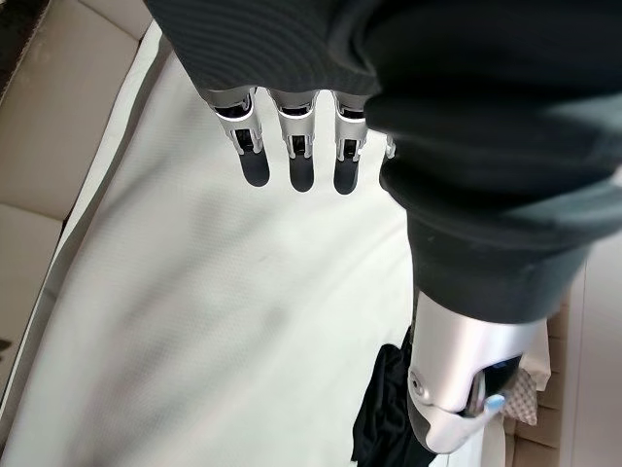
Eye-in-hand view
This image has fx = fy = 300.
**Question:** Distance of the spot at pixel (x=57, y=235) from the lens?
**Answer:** Roughly 11.9 inches.

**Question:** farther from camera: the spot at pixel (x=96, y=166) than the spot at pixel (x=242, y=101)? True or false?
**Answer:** true

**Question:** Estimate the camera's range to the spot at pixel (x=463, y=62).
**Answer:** It's roughly 2.0 inches from the lens.

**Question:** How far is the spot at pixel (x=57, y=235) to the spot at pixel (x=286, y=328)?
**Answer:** Around 9.5 inches, point to point.

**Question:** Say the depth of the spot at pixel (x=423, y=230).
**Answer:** 2.9 inches, roughly.

